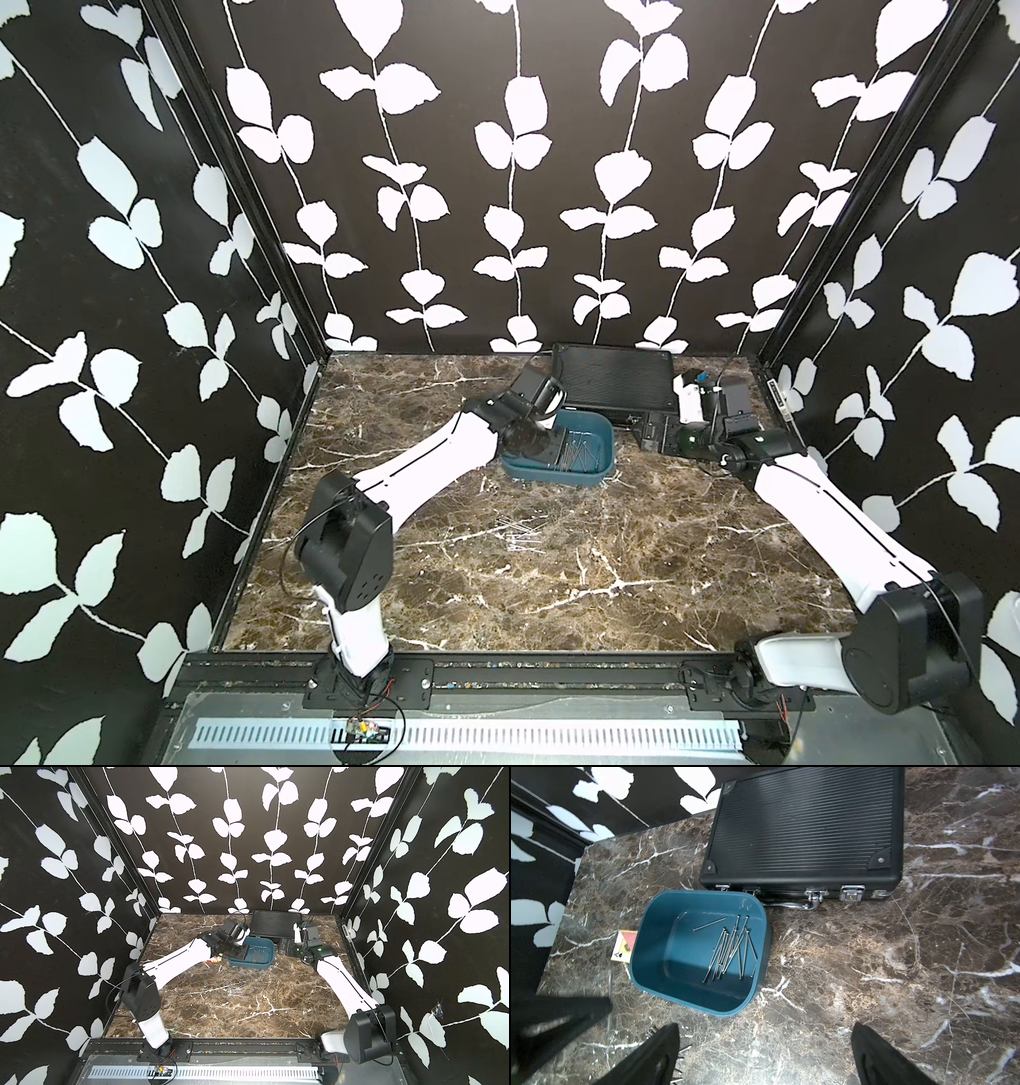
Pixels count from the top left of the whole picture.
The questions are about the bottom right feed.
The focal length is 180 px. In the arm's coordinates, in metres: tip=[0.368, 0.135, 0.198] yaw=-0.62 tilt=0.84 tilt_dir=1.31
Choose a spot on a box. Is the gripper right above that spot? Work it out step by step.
Box: pixel (654, 931)
Spot straight below the gripper: (810, 1006)
Gap right in the image ≈ -0.278 m
Gap up in the image ≈ 0.119 m
Image right, in the arm's axes = (cos(yaw), sin(yaw)) = (cos(-0.62), sin(-0.62)) = (0.814, -0.581)
Image up, in the arm's axes = (-sin(yaw), cos(yaw)) = (0.581, 0.814)
Move = gap right * image right + gap up * image up = -0.278 * (0.814, -0.581) + 0.119 * (0.581, 0.814) = (-0.157, 0.258) m
New position = tip + move = (0.368, 0.135) + (-0.157, 0.258) = (0.211, 0.393) m
Length of the move = sqrt((-0.157)^2 + 0.258^2) = 0.302 m
Lined up (within 0.02 m)? 0.302 >= 0.02, so no
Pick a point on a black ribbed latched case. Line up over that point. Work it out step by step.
Black ribbed latched case: pixel (805, 829)
Spot straight below the gripper: (810, 1006)
Gap right in the image ≈ 0.019 m, after correcting for the viewing angle (in raw pixels, the point is left of the landing spot)
Gap up in the image ≈ 0.228 m
Image right, in the arm's axes = (cos(yaw), sin(yaw)) = (cos(-0.62), sin(-0.62)) = (0.814, -0.581)
Image up, in the arm's axes = (-sin(yaw), cos(yaw)) = (0.581, 0.814)
Move = gap right * image right + gap up * image up = 0.019 * (0.814, -0.581) + 0.228 * (0.581, 0.814) = (0.148, 0.175) m
New position = tip + move = (0.368, 0.135) + (0.148, 0.175) = (0.516, 0.310) m
Length of the move = sqrt(0.148^2 + 0.175^2) = 0.229 m
Lined up to begin with (within 0.02 m)? 0.229 >= 0.02, so no
